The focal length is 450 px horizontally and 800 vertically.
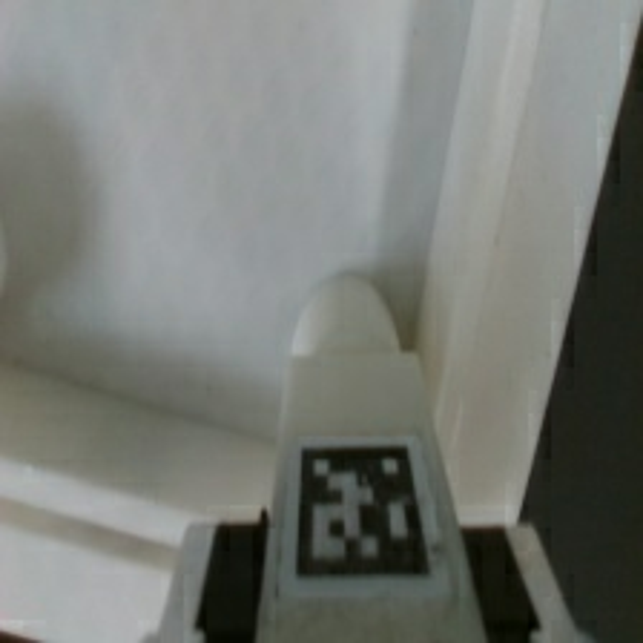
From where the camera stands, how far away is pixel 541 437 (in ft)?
0.47

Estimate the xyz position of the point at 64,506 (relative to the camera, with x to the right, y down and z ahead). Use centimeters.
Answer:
(-6.7, 2.7, 11.6)

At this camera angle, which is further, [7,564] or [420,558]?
[7,564]

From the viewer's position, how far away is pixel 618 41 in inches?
3.63

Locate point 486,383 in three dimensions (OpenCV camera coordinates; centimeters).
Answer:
(3.8, 0.9, 10.8)

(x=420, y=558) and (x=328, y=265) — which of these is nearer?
(x=420, y=558)

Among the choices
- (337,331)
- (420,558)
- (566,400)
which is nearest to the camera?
(420,558)

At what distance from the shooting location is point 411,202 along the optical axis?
0.12 metres

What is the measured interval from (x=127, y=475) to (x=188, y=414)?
0.069 ft

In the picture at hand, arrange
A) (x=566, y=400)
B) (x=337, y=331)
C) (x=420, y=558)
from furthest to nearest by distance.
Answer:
(x=566, y=400)
(x=337, y=331)
(x=420, y=558)

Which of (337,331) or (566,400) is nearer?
(337,331)

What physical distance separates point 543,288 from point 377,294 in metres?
0.04

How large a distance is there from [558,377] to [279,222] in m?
0.09

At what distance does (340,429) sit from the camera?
0.263ft

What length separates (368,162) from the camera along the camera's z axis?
122mm

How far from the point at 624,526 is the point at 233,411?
131 millimetres

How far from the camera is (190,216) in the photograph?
12.4 cm

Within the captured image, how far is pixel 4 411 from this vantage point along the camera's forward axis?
0.400ft

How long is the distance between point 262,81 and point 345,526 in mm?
75

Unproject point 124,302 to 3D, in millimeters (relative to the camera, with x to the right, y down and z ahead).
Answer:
(-57, -2, 129)

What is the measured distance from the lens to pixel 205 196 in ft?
0.40

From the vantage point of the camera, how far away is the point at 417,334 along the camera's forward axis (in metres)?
0.13

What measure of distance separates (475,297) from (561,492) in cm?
7.2
